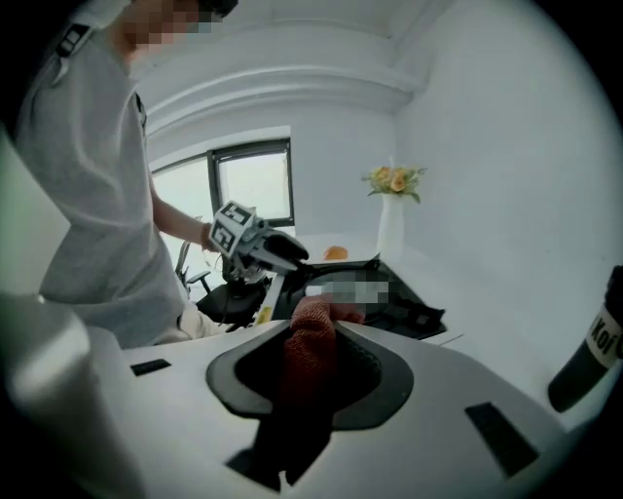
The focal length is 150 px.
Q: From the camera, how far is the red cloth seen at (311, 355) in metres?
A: 0.073 m.
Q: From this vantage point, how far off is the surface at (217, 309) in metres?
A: 0.937 m.
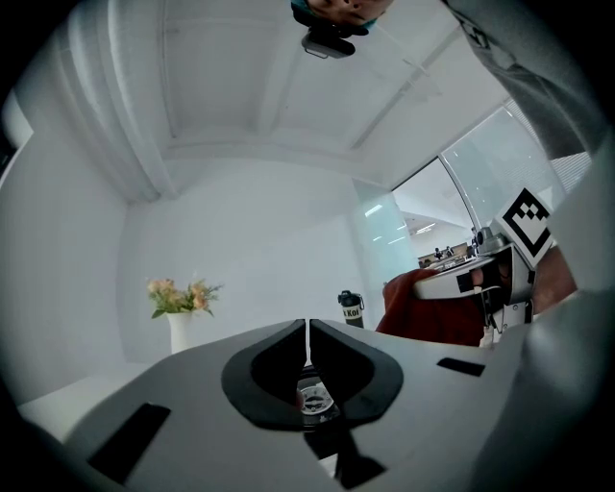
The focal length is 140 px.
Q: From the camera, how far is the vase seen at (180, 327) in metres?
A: 0.304 m.
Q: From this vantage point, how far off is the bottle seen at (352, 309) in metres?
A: 0.551 m.
